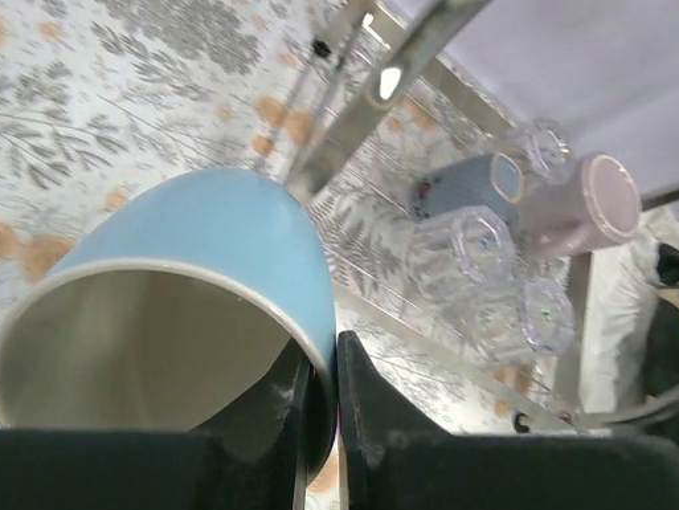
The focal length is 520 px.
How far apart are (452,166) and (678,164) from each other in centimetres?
46.7

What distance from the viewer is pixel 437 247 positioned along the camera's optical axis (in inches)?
15.95

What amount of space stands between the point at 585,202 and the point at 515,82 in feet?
0.88

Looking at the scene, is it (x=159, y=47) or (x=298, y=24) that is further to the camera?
(x=298, y=24)

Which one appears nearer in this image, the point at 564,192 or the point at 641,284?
the point at 564,192

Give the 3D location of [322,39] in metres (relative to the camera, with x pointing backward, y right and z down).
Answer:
(-0.543, -0.018, -0.223)

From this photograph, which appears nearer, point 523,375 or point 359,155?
point 359,155

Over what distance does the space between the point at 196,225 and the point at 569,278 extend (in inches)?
22.82

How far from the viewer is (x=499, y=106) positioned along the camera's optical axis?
0.72 m

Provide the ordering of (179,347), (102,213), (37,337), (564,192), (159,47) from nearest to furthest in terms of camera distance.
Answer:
(37,337) < (179,347) < (102,213) < (159,47) < (564,192)

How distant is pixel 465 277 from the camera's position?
0.39 m

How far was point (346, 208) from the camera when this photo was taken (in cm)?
51.4

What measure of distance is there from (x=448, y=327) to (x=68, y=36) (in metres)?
0.44

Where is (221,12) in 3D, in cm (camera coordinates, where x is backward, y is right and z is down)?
(-49.5, -11.2, -22.9)

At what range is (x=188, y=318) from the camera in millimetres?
168

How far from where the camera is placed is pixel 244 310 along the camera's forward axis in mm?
173

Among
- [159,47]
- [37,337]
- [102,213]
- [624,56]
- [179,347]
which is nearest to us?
[37,337]

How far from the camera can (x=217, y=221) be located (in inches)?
4.88

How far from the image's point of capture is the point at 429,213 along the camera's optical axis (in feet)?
1.54

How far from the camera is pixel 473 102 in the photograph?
0.57m

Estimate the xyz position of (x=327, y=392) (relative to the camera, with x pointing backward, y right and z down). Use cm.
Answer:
(-11.7, -0.3, 3.2)

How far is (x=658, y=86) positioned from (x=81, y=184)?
66.2 cm

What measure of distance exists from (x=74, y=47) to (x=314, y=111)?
219 millimetres
